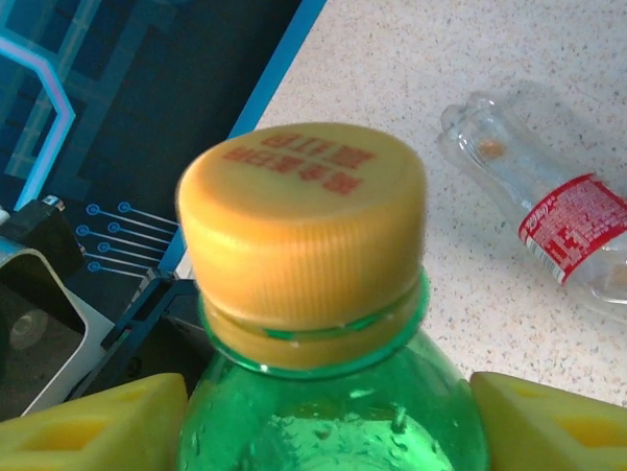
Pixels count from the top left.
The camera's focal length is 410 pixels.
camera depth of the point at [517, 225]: 28.1 cm
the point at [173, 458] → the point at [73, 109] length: 56.0 cm
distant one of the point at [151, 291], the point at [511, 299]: The point at [511, 299]
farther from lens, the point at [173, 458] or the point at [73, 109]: The point at [73, 109]
